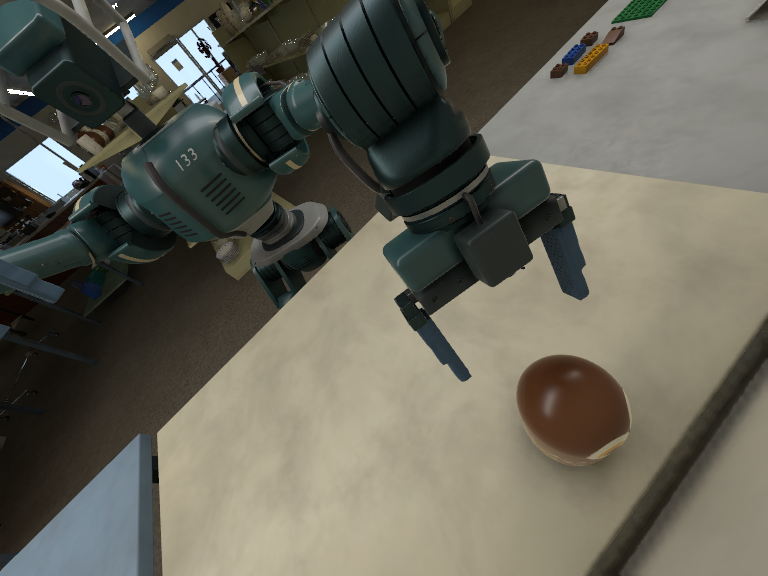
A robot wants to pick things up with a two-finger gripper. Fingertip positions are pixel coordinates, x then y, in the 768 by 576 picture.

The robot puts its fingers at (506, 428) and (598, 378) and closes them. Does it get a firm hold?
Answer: No

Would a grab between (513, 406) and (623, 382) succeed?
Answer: Yes

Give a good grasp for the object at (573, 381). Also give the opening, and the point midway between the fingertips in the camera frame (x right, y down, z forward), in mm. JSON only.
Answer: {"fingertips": [[512, 401], [636, 407]], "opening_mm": 90, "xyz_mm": [161, 101, 241]}

